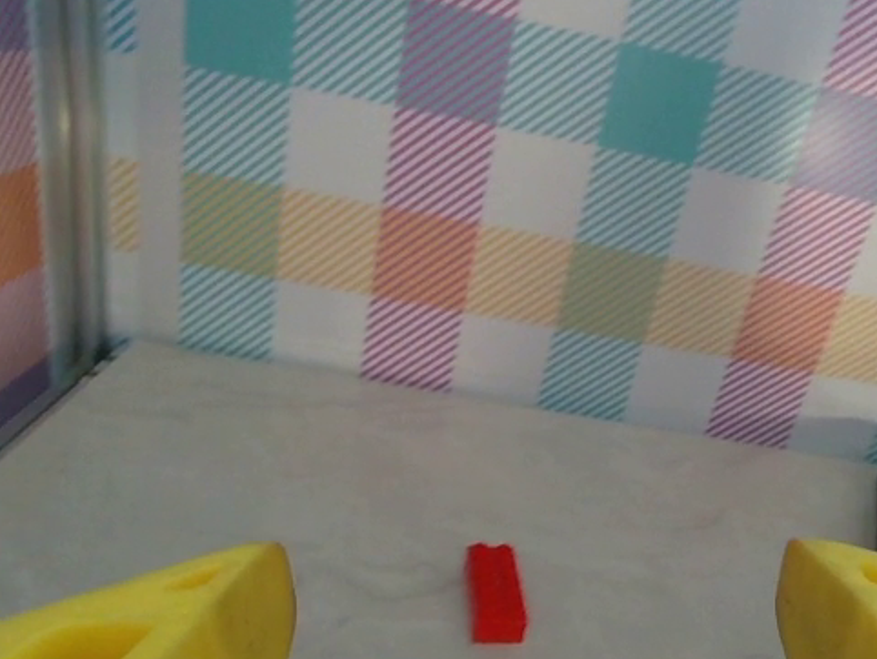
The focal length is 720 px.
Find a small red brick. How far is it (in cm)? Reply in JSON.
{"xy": [495, 592], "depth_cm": 43.8}
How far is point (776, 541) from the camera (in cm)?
57.4
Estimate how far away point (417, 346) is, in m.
0.682
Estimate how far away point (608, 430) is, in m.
0.678
